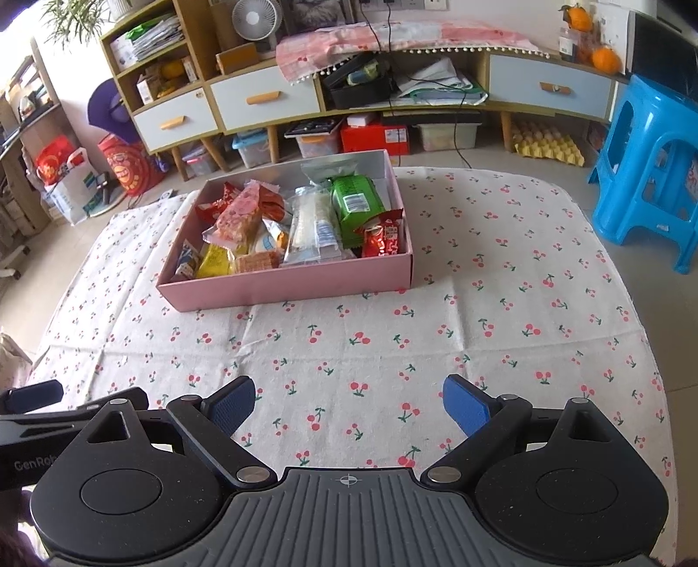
Which one is closer to the lens, the spot at (200, 210) or the spot at (518, 417), in this image?
a: the spot at (200, 210)
b: the spot at (518, 417)
=> b
Which one is closer to the lens, the spot at (528, 348) or the spot at (190, 328), in this image?
a: the spot at (528, 348)
b: the spot at (190, 328)
=> a
Which one is closer to the lens, the spot at (546, 222) or the spot at (599, 262), in this image?
a: the spot at (599, 262)
b: the spot at (546, 222)
=> a
